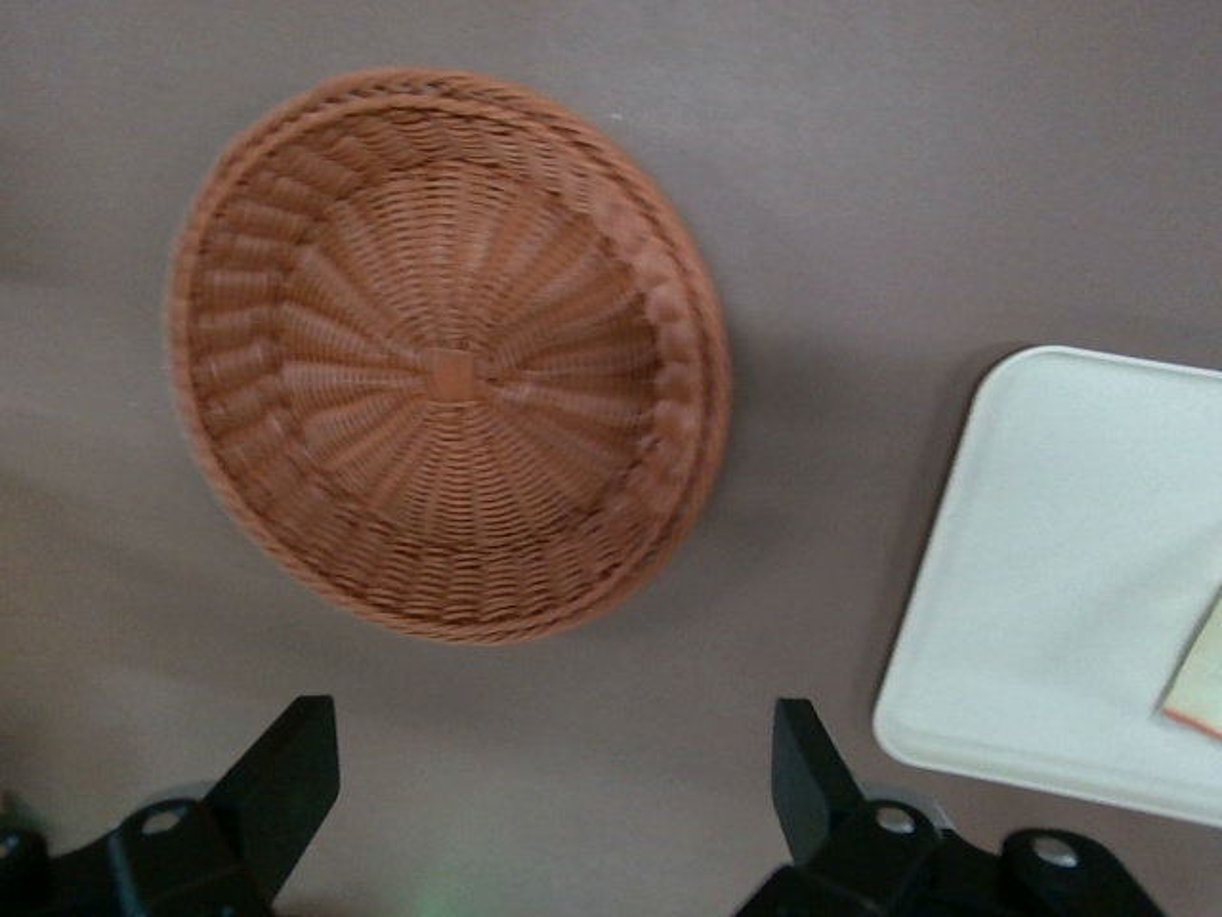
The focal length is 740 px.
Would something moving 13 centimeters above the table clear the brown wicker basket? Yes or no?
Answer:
Yes.
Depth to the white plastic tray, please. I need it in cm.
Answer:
Approximately 41.1 centimeters.
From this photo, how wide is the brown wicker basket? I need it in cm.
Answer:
Approximately 28.7 centimeters.
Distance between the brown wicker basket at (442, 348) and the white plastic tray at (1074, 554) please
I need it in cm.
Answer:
Approximately 36.9 centimeters.
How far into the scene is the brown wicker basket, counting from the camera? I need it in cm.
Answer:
Approximately 40.6 centimeters.
